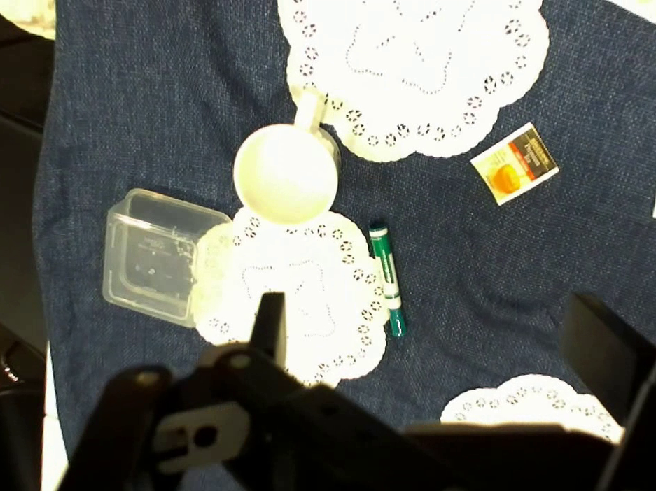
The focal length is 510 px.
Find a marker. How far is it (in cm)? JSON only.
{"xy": [377, 229], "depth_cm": 54.2}
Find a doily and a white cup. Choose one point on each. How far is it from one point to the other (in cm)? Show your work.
Doily: at (417, 65), depth ≈ 48.4 cm
White cup: at (286, 156), depth ≈ 45.4 cm
Offset across the image ≈ 15.1 cm
Depth offset = 48.4 − 45.4 = 3.0 cm
Distance = √(offset across the image² + depth offset²) = √(15.1² + 3.0²) = 15.4 cm
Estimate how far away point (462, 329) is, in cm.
58.0
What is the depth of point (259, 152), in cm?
45.7
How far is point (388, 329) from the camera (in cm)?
59.7
